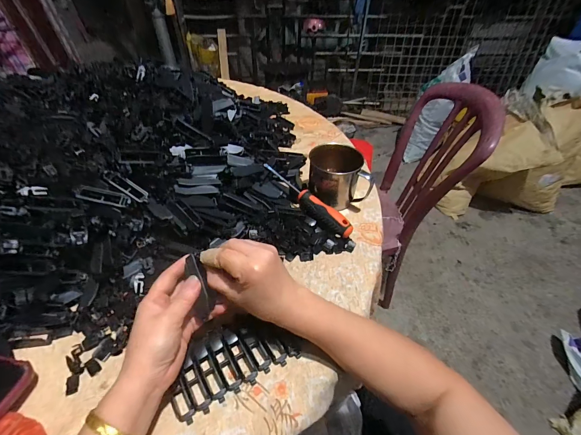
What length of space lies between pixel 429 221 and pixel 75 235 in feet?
4.786

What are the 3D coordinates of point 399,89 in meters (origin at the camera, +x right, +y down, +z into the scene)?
(0.708, -0.833, 1.884)

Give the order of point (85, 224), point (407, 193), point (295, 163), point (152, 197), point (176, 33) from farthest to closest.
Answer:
1. point (176, 33)
2. point (407, 193)
3. point (295, 163)
4. point (152, 197)
5. point (85, 224)

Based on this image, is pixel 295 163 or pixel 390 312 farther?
pixel 390 312

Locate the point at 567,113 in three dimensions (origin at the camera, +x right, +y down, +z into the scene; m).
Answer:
(0.885, -0.334, 0.924)

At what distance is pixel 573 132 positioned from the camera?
3.028 ft

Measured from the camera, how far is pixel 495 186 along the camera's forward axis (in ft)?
4.267

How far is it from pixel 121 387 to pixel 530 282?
1.451 m

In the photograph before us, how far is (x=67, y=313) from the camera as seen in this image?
1.179 ft

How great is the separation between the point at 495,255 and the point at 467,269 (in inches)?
6.12

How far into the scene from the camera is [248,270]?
0.282 meters

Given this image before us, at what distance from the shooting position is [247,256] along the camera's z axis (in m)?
0.296

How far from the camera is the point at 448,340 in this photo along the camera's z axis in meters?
1.114

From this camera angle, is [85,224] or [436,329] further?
[436,329]

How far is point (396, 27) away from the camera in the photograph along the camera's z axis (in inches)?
65.84

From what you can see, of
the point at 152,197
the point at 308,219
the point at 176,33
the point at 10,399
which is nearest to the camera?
the point at 10,399

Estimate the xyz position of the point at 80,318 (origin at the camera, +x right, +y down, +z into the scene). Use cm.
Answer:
(-26.7, 12.8, 36.7)

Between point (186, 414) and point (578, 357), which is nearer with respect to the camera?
point (186, 414)

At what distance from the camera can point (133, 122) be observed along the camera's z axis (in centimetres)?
44.4

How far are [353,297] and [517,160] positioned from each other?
1.094m

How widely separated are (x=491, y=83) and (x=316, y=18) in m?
1.530

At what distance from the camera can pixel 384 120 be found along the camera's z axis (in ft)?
6.187

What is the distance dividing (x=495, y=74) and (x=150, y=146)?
185.7cm
